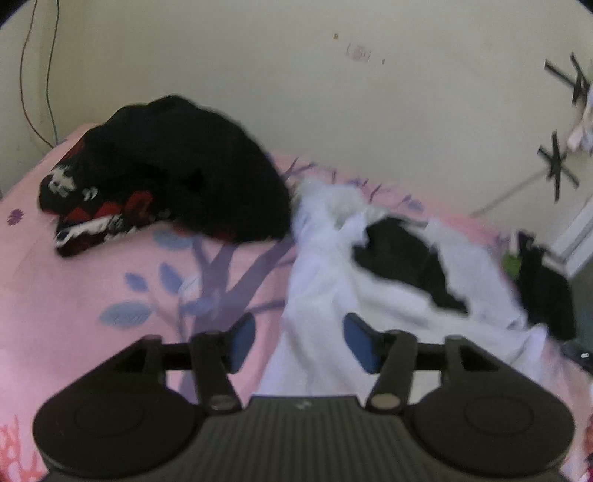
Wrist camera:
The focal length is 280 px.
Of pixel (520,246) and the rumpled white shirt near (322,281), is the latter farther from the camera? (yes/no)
No
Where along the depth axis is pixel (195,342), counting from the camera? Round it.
9 centimeters
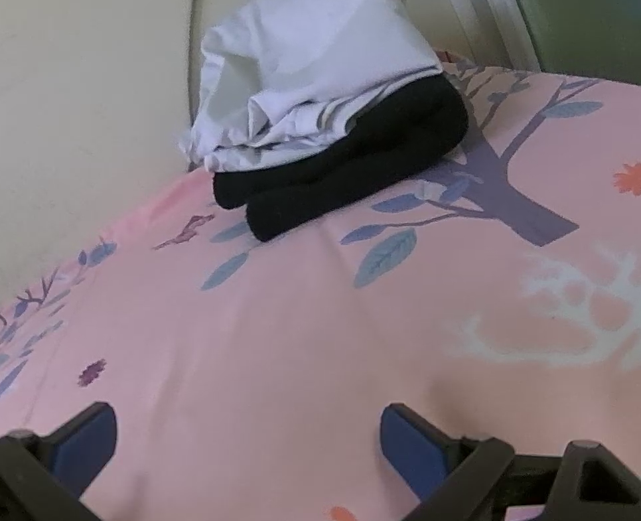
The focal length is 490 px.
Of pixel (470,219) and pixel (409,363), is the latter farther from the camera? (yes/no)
No
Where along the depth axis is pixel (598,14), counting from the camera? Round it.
39 centimeters
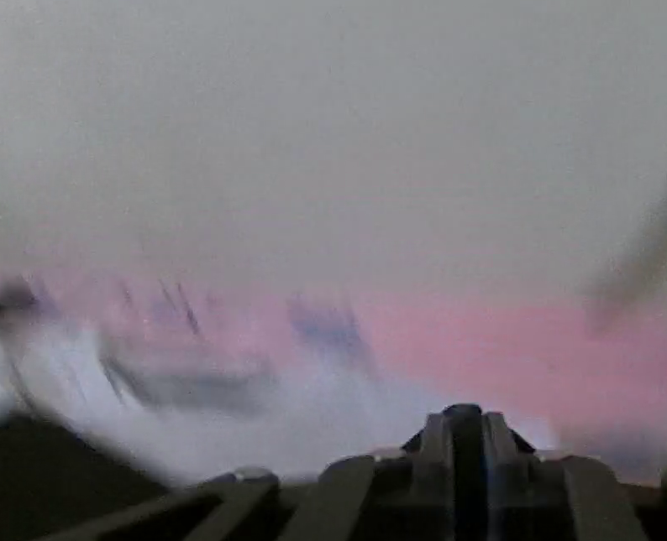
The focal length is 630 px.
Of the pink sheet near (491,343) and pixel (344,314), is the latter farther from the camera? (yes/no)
Yes
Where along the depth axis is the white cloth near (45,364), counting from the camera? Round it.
43 centimeters
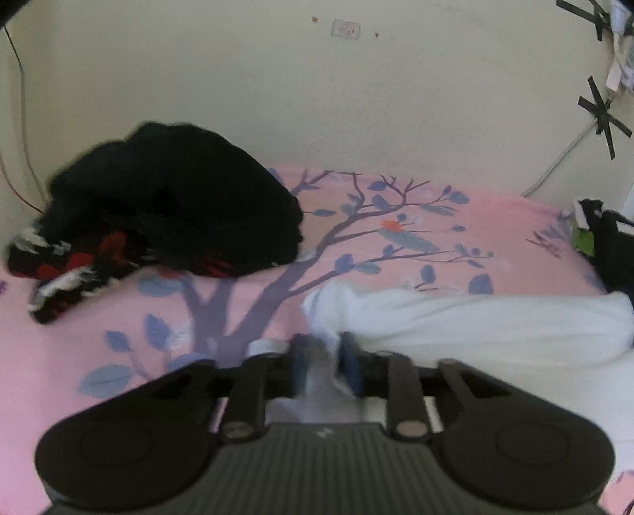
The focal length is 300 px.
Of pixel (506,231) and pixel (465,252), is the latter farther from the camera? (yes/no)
No
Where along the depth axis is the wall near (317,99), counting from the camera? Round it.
35 centimeters
